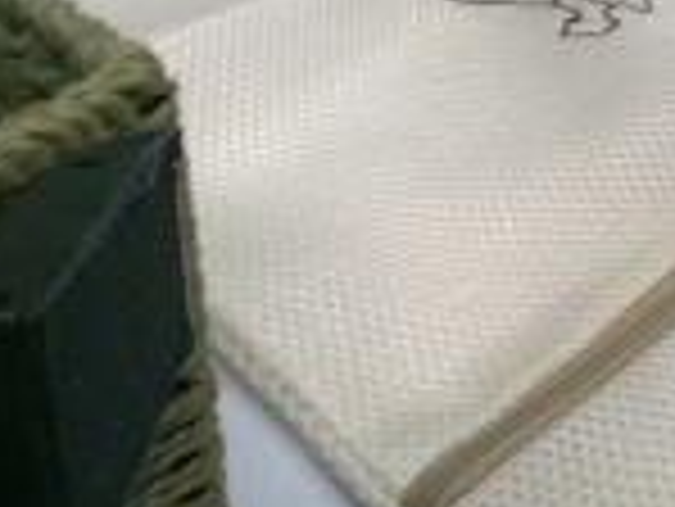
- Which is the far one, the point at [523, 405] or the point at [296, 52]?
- The point at [296, 52]
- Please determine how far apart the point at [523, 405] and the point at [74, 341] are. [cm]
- 16.3 centimetres
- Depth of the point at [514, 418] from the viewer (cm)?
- 22.2 centimetres
